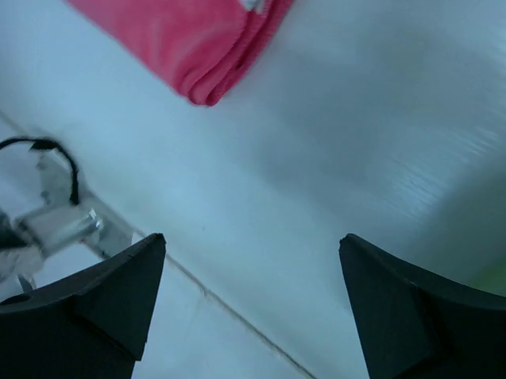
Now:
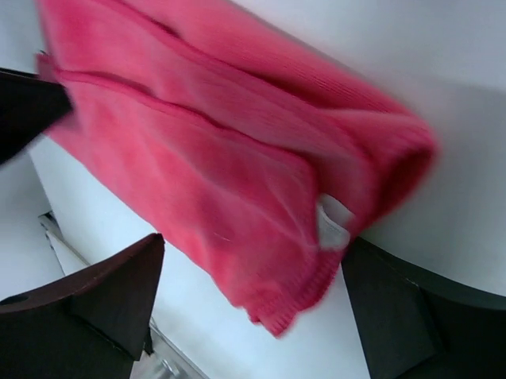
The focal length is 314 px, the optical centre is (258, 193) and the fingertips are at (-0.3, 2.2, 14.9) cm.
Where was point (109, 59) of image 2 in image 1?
out of view
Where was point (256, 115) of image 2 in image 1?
out of view
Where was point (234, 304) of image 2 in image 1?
[174, 88]
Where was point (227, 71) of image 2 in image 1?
out of view
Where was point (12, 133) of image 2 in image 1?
out of view
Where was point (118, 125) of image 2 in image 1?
out of view
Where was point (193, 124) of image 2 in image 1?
out of view
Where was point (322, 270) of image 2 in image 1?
[251, 36]
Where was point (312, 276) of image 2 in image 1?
[240, 38]
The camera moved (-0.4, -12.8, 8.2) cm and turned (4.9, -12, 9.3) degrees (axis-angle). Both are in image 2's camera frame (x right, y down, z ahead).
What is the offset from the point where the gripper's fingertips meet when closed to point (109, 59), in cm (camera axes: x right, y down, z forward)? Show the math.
Same point in image 1: out of view, so can't triangulate
Depth by eye ≈ 18.3 cm
Right of the camera = (x − centre x) × depth ÷ focal length = (109 − 258) × 18.3 ÷ 314 = -8.7 cm
Down from the camera = (y − centre y) × depth ÷ focal length = (59 − 193) × 18.3 ÷ 314 = -7.8 cm
From the fingertips = (right, down, depth) − fingertips = (-8.7, -7.8, 18.3) − (-0.3, 2.2, 14.9) = (-8.4, -10.0, 3.4) cm
If I closed now, would that point be between the fingertips? no
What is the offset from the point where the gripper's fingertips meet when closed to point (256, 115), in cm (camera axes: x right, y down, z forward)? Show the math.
Same point in image 1: out of view, so can't triangulate
Depth by eye ≈ 12.9 cm
Right of the camera = (x − centre x) × depth ÷ focal length = (256 − 258) × 12.9 ÷ 314 = -0.1 cm
Down from the camera = (y − centre y) × depth ÷ focal length = (115 − 193) × 12.9 ÷ 314 = -3.2 cm
From the fingertips = (right, down, depth) − fingertips = (-0.1, -3.2, 12.9) − (-0.3, 2.2, 14.9) = (0.2, -5.4, -2.0) cm
If I closed now, would that point be between the fingertips? no
